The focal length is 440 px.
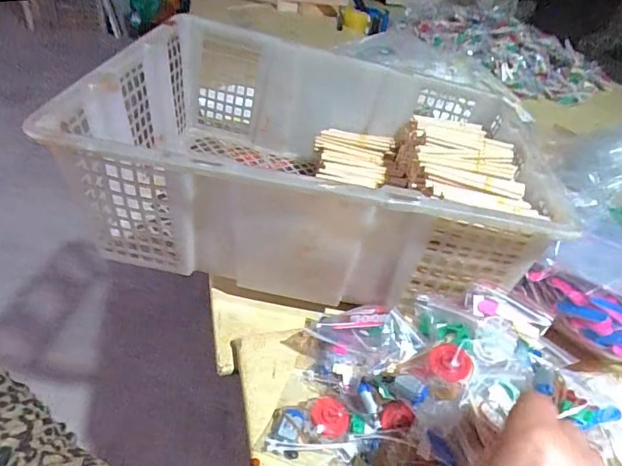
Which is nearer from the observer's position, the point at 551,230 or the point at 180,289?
the point at 551,230

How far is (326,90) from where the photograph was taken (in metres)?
0.683

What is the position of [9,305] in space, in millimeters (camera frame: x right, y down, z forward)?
(-1015, 246, 1485)

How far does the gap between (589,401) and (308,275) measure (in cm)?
26.7

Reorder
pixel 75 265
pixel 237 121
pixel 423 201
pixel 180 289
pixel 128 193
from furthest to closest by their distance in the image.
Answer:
pixel 75 265 > pixel 180 289 > pixel 237 121 > pixel 128 193 > pixel 423 201

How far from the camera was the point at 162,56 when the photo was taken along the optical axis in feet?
1.786

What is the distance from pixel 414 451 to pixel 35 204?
152.4cm

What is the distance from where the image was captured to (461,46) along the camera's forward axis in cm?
128.8

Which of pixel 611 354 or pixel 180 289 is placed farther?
pixel 180 289

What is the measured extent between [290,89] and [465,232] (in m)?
0.439

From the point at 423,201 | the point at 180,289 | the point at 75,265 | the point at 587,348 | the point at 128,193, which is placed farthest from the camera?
the point at 75,265

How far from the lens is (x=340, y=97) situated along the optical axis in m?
0.742

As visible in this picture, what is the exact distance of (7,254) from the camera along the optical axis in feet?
4.926

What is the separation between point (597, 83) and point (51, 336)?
1.789 meters

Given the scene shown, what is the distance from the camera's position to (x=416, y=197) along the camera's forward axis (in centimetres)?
36.2

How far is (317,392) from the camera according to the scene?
0.404m

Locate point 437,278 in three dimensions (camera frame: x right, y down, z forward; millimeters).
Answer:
(125, 45, 435)

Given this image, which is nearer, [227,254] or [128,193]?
[128,193]

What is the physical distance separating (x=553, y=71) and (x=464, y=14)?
0.353m

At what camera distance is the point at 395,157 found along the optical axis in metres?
0.646

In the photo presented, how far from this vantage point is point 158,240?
44.5 cm

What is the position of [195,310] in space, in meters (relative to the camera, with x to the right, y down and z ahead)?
(-0.328, 0.221, 1.260)

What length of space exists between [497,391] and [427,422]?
0.064 metres
